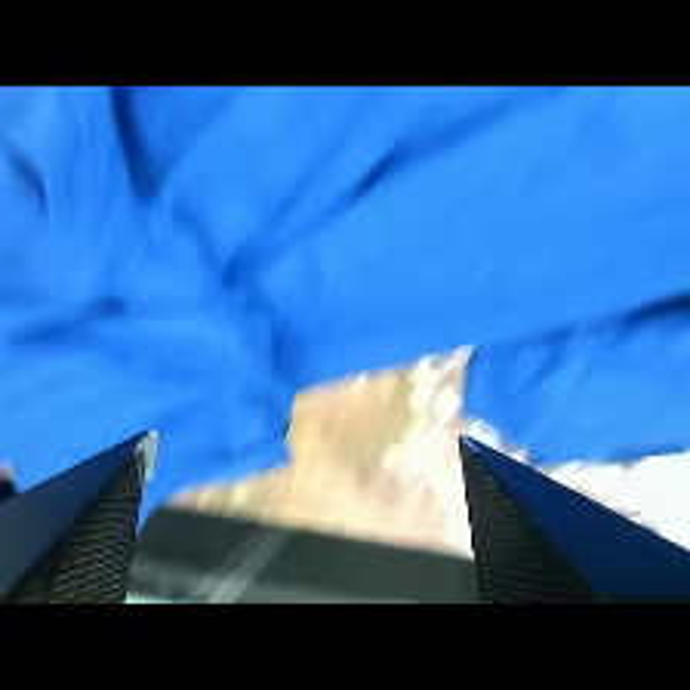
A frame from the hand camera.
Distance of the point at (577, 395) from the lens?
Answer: 0.315 meters
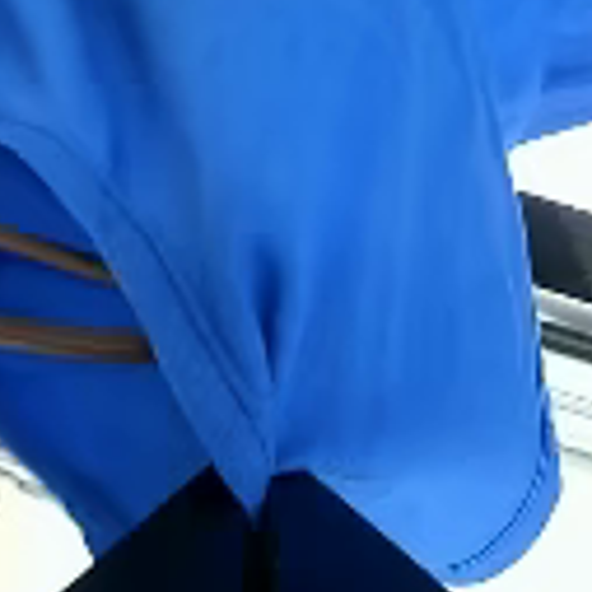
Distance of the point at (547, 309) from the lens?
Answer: 0.423 meters
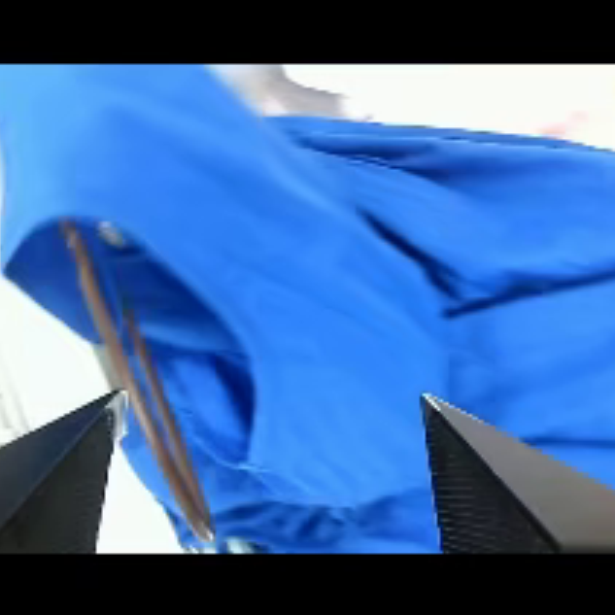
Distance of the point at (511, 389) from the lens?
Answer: 0.412 meters
